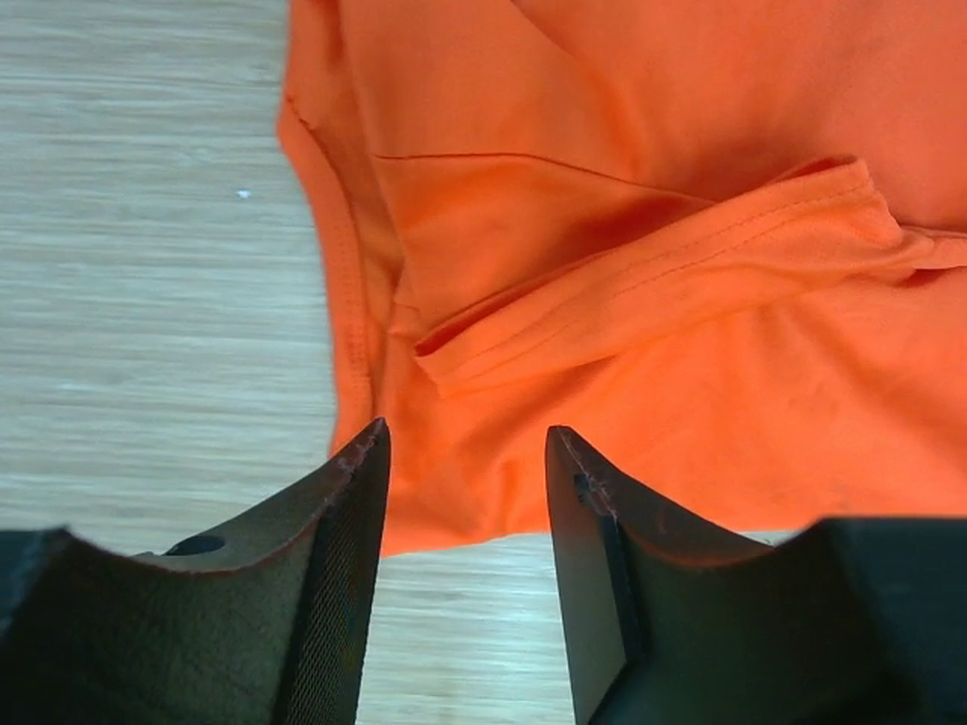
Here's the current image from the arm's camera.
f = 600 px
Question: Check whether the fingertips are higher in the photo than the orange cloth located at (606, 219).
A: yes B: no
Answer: B: no

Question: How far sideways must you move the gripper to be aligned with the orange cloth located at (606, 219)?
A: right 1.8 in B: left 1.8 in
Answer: A: right 1.8 in

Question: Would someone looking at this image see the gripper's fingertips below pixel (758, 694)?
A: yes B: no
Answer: B: no

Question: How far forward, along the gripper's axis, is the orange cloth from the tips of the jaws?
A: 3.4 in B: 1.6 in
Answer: A: 3.4 in

